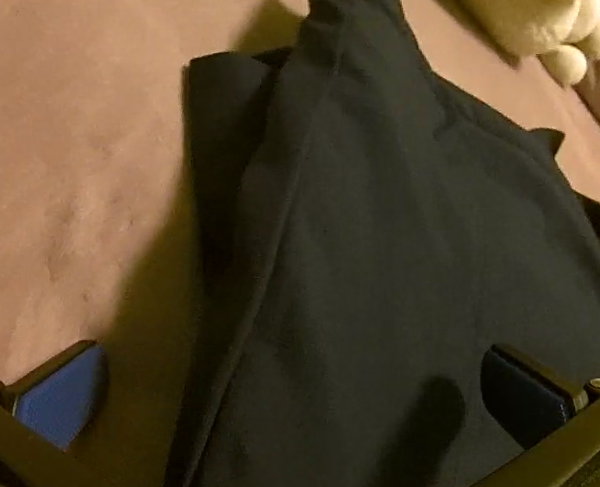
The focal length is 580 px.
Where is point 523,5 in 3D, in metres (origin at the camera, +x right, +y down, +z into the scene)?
(0.215, -0.225, 0.495)

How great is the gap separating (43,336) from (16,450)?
0.06m

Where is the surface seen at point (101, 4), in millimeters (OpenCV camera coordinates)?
(-72, -86, 190)

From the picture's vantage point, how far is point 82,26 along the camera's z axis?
179 millimetres

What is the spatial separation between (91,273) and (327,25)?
12.4 centimetres

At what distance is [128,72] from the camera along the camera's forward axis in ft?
0.62

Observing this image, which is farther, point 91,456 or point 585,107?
point 585,107

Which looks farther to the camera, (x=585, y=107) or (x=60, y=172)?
(x=585, y=107)

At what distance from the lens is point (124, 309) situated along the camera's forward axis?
0.497 feet

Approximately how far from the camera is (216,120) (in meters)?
0.20

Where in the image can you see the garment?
[369, 239]

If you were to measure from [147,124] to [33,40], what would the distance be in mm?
47

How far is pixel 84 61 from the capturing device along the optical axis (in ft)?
0.57

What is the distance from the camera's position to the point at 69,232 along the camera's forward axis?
5.82 inches

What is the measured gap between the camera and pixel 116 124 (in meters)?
0.17

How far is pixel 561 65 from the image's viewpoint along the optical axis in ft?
2.24

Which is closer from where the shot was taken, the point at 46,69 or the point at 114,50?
the point at 46,69

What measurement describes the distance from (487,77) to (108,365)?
0.45 meters
